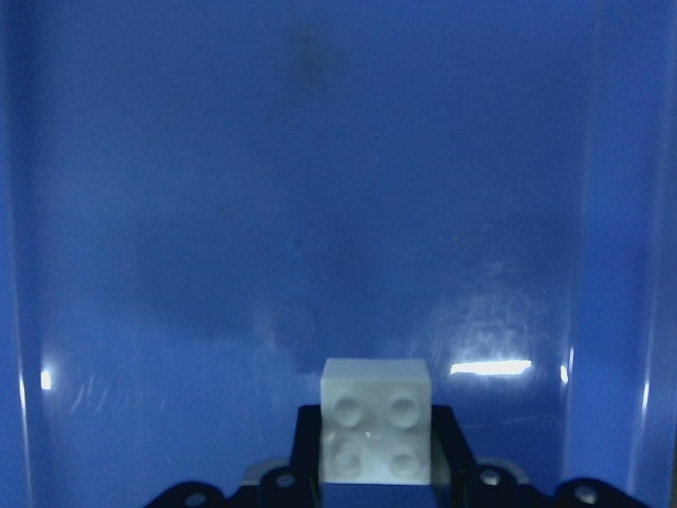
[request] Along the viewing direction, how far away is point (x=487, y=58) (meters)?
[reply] 0.180 m
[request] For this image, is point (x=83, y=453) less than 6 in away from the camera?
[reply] nope
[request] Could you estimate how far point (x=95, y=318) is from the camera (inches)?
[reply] 7.6 in
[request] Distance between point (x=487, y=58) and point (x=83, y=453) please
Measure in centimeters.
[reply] 22.2 cm
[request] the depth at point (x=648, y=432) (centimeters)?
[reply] 19.0 cm
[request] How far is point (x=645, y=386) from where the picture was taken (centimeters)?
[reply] 18.9 cm
